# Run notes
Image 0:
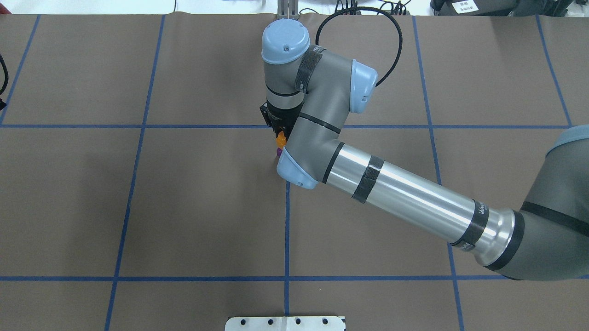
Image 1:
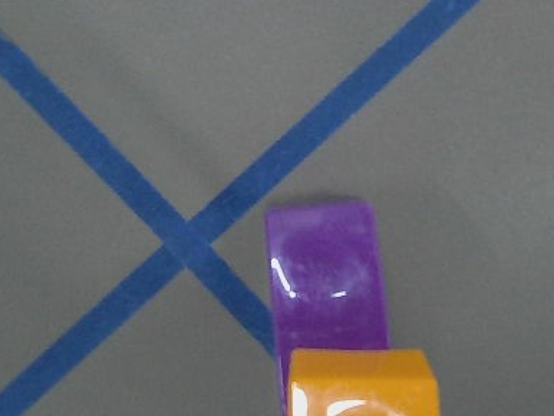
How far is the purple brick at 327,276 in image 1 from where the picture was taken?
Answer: Around 18.4 cm.
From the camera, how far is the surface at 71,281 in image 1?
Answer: 20.9 cm.
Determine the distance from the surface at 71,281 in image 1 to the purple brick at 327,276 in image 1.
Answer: About 8.2 cm, straight-line.
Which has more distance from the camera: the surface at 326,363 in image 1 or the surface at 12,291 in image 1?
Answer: Probably the surface at 12,291 in image 1.
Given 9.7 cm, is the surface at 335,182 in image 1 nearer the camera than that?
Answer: nope
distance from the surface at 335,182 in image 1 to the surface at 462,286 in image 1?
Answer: About 5.3 cm, straight-line.
